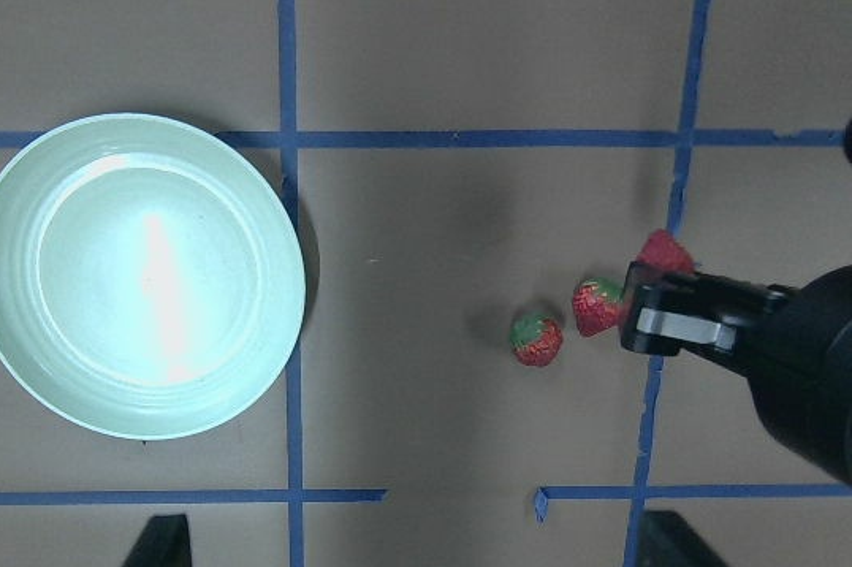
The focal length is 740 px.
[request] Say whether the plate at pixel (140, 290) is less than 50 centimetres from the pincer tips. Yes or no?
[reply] yes
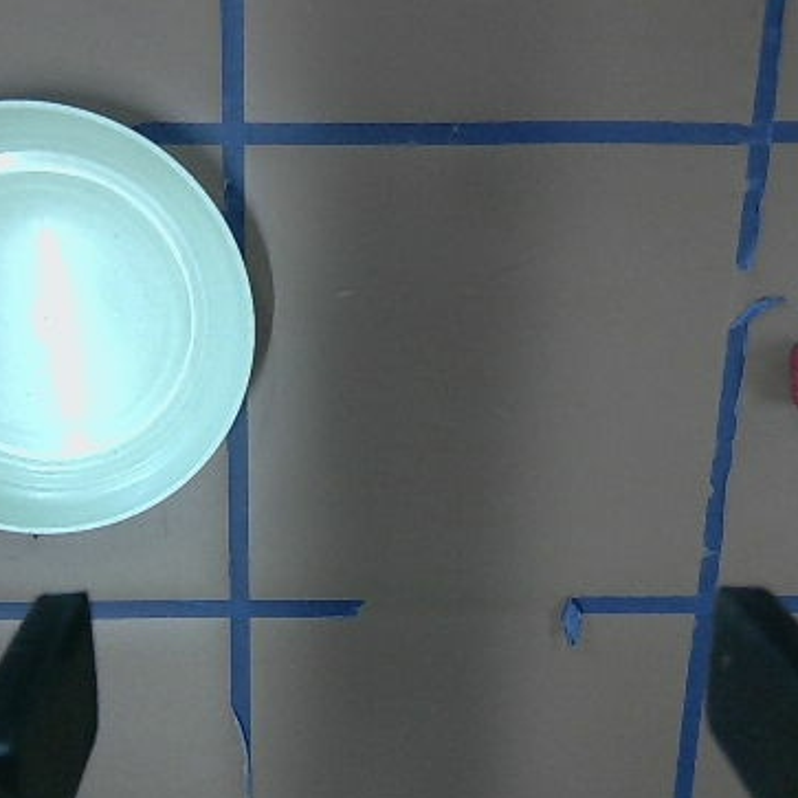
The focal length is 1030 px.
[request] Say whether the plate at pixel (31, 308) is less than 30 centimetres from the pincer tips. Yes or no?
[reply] no
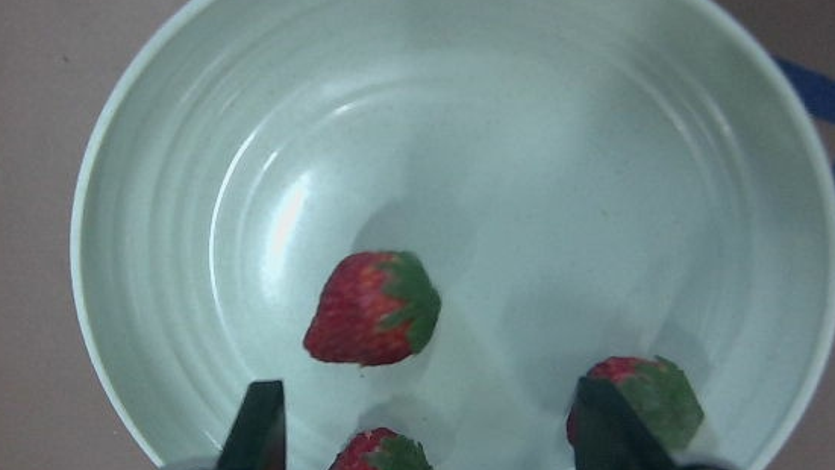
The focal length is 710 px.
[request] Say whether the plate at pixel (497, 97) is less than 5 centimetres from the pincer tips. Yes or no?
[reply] no
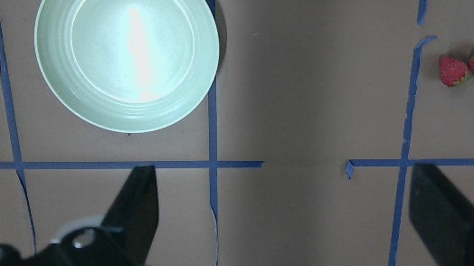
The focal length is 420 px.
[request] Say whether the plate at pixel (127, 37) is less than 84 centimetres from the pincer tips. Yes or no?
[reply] yes
